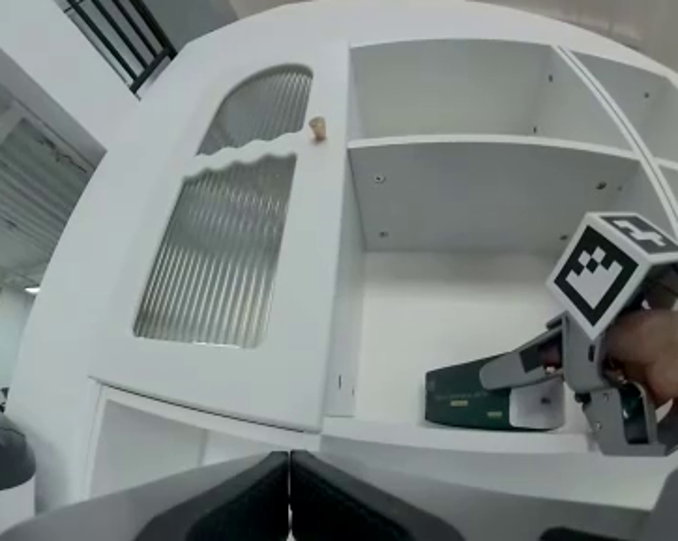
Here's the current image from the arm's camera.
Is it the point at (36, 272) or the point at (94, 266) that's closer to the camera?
point at (94, 266)

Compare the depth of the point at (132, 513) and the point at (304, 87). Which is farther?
point at (304, 87)

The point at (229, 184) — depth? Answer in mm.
349

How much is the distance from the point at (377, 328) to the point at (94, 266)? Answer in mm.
918

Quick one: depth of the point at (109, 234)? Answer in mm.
793

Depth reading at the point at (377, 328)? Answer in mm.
483

